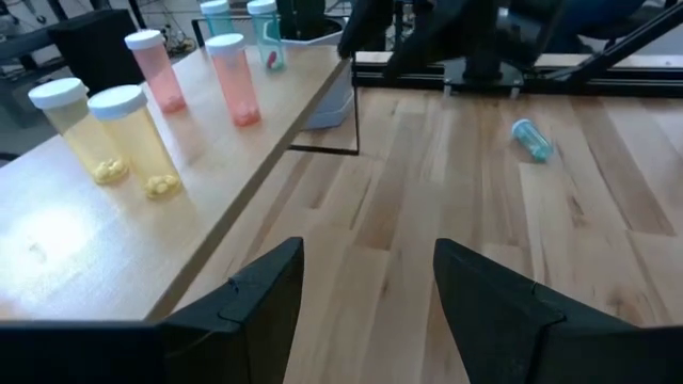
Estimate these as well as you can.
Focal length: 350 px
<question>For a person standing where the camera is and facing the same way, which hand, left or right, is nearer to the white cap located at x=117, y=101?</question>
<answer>left</answer>
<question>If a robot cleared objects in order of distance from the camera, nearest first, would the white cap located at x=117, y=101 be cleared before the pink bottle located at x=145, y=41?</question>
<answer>yes</answer>
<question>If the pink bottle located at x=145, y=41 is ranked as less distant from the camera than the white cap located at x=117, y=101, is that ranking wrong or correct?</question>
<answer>wrong</answer>
